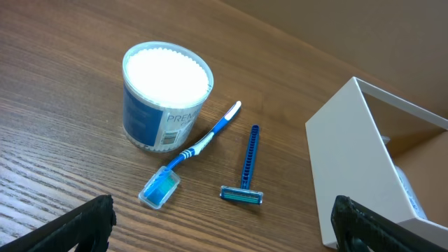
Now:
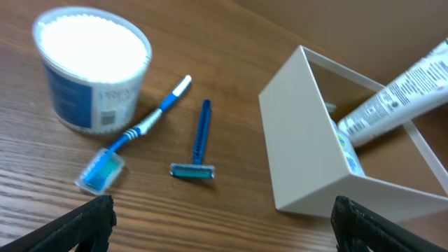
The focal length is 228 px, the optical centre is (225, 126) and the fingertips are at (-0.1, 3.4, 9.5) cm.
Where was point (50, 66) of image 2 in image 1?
[131, 91]
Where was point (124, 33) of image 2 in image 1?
[191, 64]
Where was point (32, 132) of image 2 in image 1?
[105, 146]
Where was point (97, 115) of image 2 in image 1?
[161, 135]
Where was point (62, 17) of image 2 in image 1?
[143, 51]
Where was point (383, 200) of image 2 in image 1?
out of view
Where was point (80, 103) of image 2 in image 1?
[149, 124]
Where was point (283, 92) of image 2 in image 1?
[333, 122]
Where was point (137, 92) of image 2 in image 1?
[196, 116]
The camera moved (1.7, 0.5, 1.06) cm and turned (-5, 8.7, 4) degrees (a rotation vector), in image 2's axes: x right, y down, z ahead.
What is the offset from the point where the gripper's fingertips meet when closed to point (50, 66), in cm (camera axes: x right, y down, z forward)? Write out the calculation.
Same point in image 1: (131, 91)
Lens distortion: small, but the parallax is too slight for a reliable depth
Depth by eye: about 15.5 cm
Right of the camera: about -12.1 cm
Down from the camera: about -4.2 cm
From the fingertips = (right, down, depth) - fingertips = (-12.1, -4.2, 15.5) - (-0.1, 3.4, 9.5) = (-12.0, -7.6, 6.0) cm
Is that point where the fingertips would close? no
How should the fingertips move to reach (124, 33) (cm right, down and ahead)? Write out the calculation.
Same point in image 1: (191, 64)
Lens distortion: small, but the parallax is too slight for a reliable depth
Depth by eye: about 19.9 cm
Right of the camera = (x - centre x) * depth / focal length = (124 - 225) * 19.9 / 228 = -8.8 cm
Down from the camera = (y - centre y) * depth / focal length = (33 - 126) * 19.9 / 228 = -8.1 cm
From the fingertips = (right, down, depth) - fingertips = (-8.8, -8.1, 19.9) - (-0.1, 3.4, 9.5) = (-8.7, -11.5, 10.4) cm
Is that point where the fingertips would close? no
